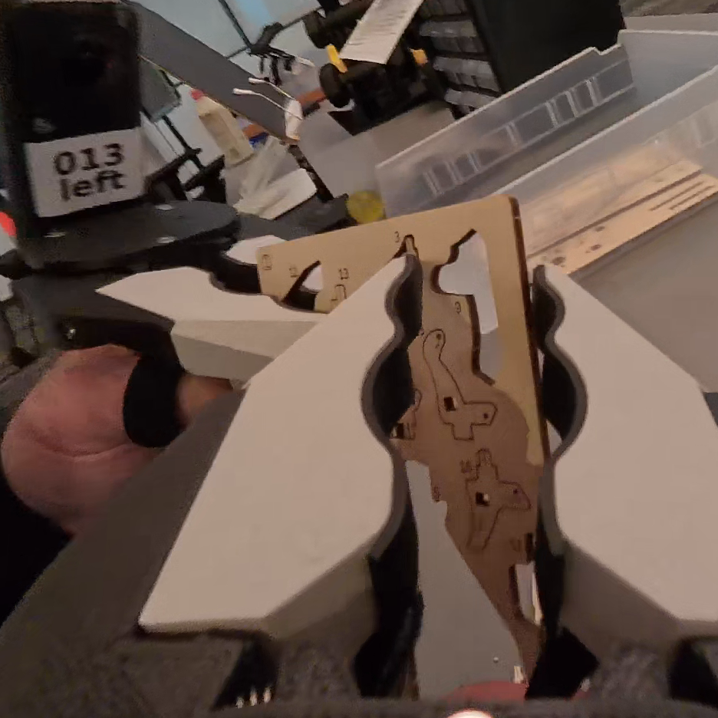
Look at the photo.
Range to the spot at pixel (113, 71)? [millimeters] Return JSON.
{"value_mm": 226}
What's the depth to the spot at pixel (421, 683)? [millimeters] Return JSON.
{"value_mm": 284}
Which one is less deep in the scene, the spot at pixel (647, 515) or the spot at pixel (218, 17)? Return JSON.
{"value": "spot at pixel (647, 515)"}
